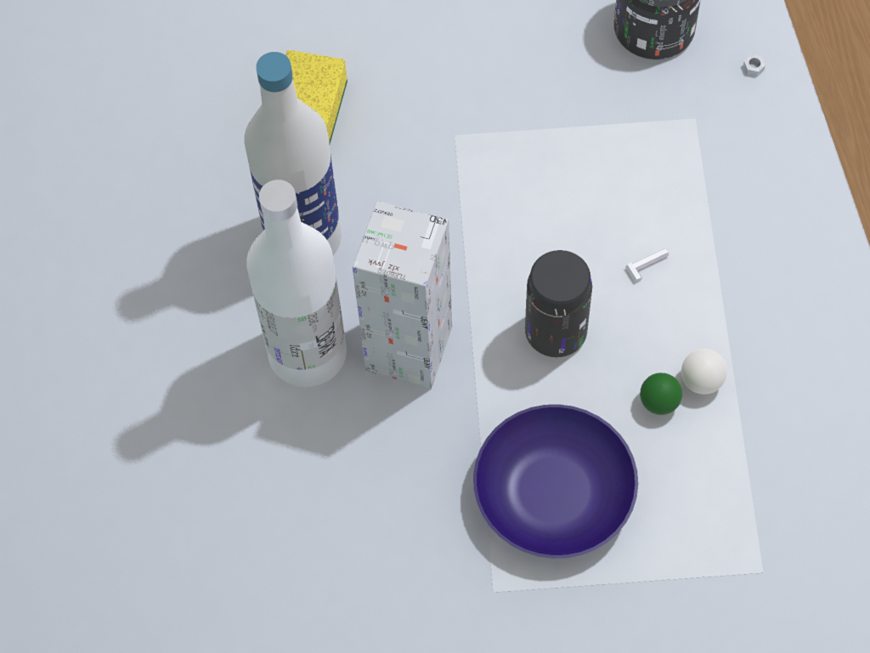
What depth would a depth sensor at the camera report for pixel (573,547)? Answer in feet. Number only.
5.7
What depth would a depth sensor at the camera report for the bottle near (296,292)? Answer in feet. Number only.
5.4
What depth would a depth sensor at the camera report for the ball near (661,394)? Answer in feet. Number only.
5.8
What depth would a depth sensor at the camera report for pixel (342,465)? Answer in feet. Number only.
5.9
